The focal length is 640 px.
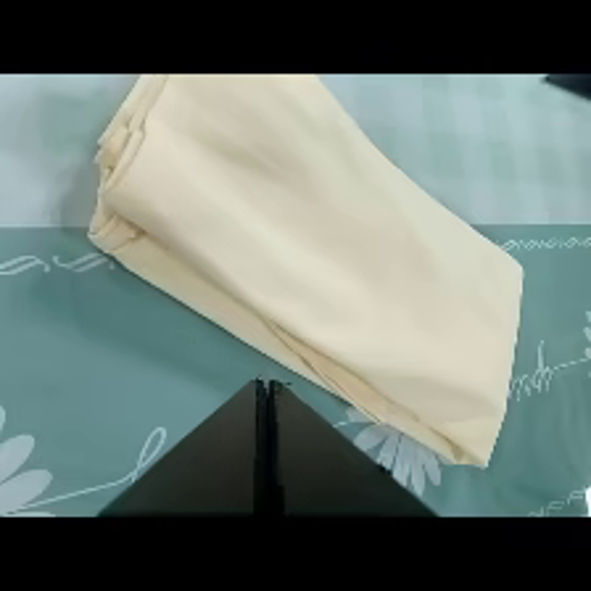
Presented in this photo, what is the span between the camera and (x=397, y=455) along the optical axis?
443mm

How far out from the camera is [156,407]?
1.117 ft

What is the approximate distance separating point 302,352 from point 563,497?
0.315 meters

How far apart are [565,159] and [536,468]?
1.021ft

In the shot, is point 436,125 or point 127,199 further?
point 436,125

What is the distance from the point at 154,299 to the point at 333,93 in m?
0.211

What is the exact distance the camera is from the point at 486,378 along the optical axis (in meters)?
0.440

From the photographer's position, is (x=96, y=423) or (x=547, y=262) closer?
(x=96, y=423)

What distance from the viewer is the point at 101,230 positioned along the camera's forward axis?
0.335 metres

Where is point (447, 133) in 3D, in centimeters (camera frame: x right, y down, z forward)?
(14.3, -14.4, 52.7)

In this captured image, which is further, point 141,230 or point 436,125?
point 436,125

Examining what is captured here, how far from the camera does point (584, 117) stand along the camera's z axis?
67.6cm

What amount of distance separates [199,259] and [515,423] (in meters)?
0.328

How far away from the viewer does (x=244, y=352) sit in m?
0.379

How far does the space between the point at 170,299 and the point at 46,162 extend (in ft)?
0.316

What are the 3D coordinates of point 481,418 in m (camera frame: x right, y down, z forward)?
(0.144, 0.079, 0.445)

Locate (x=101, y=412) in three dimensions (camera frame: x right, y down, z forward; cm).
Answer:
(-8.8, 5.5, 32.2)

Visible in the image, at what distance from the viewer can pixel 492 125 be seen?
569 mm

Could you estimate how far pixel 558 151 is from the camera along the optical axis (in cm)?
63.2

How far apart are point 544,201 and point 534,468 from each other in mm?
250

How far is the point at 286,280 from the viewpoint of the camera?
37.0 cm
